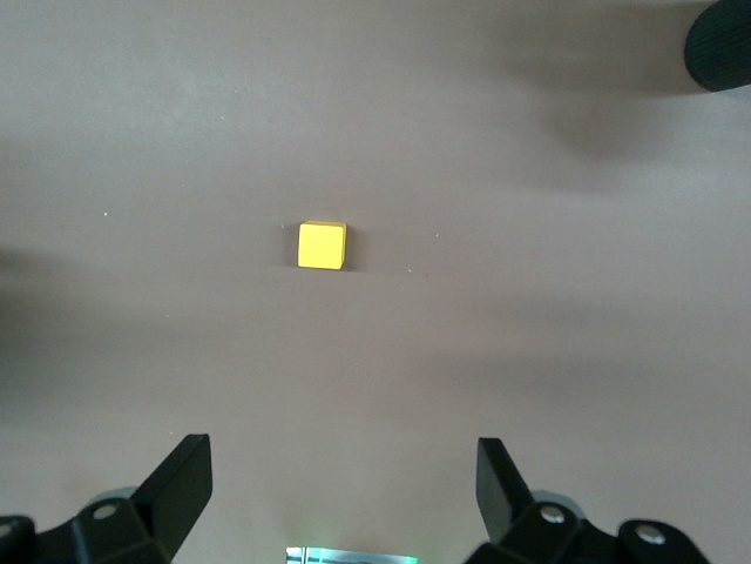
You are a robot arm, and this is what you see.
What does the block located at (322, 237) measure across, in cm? 5.1 centimetres.
